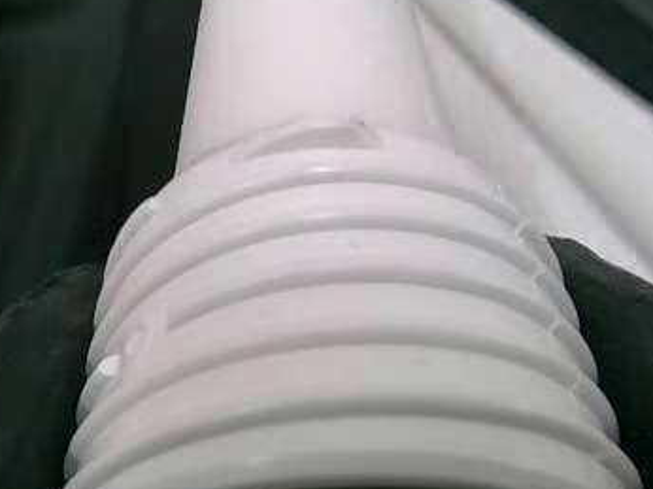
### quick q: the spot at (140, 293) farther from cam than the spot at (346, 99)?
no

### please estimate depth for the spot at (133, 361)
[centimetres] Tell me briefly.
The spot at (133, 361) has a depth from the camera of 5.9 cm.

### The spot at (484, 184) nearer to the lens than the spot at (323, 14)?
yes

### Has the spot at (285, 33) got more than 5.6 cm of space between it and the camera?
yes

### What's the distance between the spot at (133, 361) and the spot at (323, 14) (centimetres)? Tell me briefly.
The distance separating the spot at (133, 361) and the spot at (323, 14) is roughly 6.5 cm.

